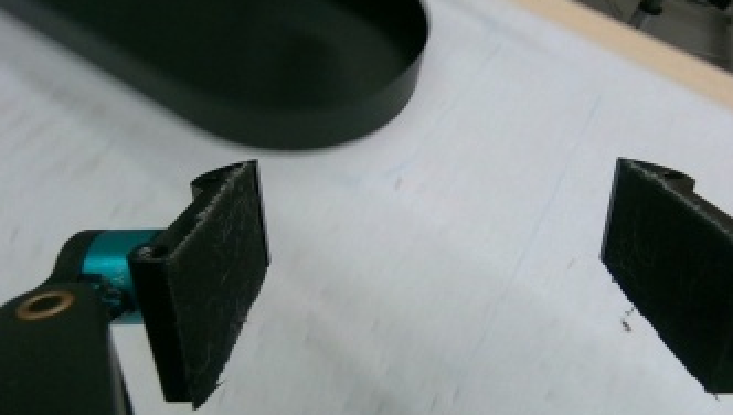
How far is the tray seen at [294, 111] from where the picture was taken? Approx. 8.6 inches.
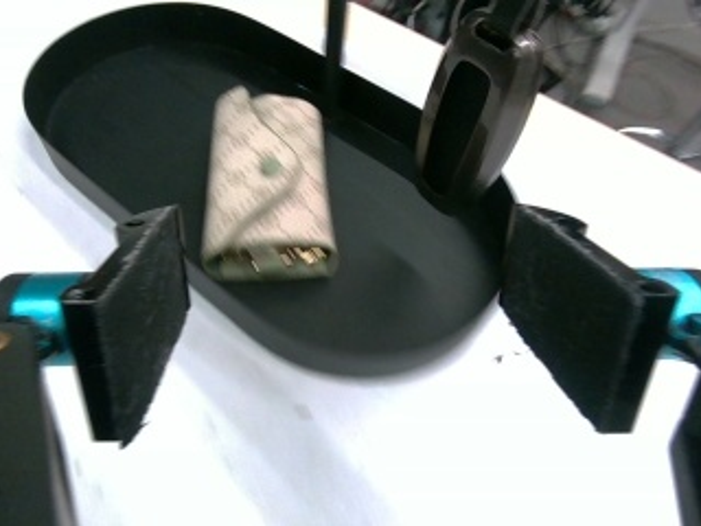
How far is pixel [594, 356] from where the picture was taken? Approx. 3.5 inches.
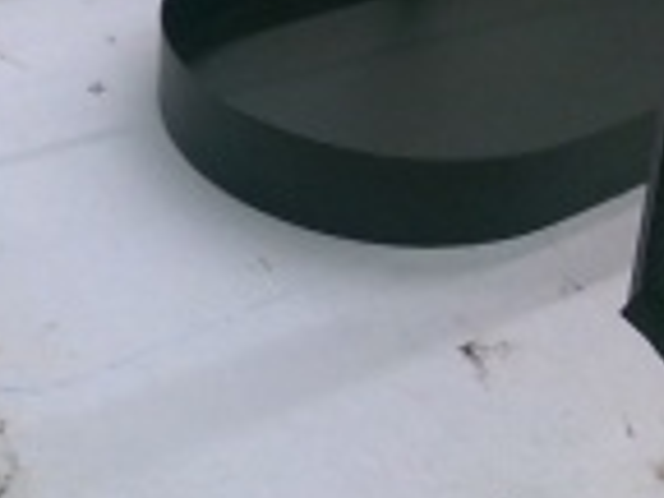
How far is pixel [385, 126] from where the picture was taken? Approx. 13.2 inches.
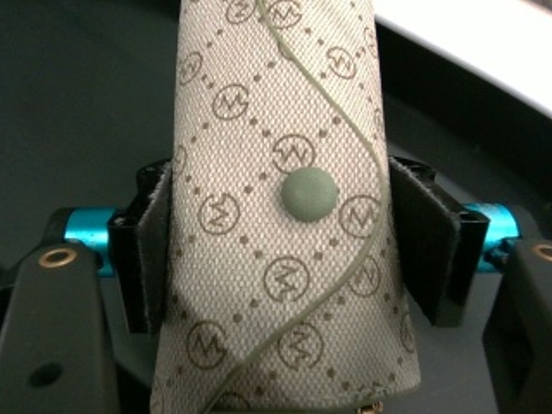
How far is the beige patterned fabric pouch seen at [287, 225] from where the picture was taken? Approx. 3.0 inches.
